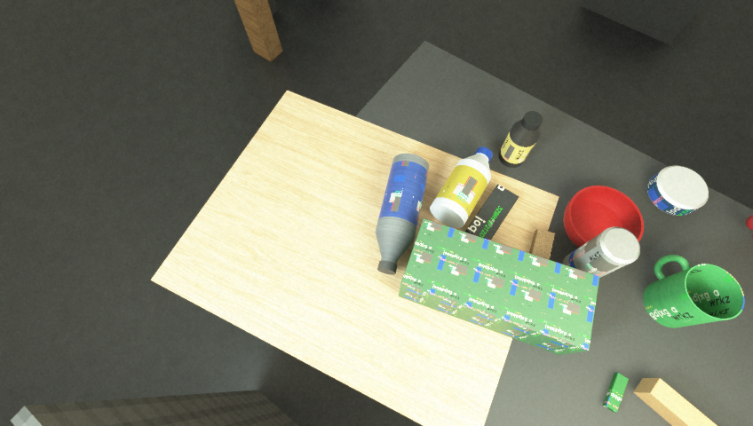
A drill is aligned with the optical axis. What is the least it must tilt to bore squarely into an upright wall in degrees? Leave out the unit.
67
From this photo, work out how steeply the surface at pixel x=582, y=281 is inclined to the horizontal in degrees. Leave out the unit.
0
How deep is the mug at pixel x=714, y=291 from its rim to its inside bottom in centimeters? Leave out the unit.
9.2
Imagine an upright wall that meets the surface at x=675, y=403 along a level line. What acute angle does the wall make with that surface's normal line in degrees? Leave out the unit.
0
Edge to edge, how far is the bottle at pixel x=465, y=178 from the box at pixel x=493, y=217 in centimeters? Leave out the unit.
1.0
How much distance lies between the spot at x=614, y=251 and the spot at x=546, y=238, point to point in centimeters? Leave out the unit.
13.4
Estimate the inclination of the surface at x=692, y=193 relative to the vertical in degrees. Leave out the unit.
90
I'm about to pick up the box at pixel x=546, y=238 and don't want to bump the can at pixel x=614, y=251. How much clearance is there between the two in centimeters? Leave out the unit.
2.4
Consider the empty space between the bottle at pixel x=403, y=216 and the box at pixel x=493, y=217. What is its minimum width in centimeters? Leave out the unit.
8.4
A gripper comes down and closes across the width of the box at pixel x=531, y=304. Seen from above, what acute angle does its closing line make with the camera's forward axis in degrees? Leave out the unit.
20
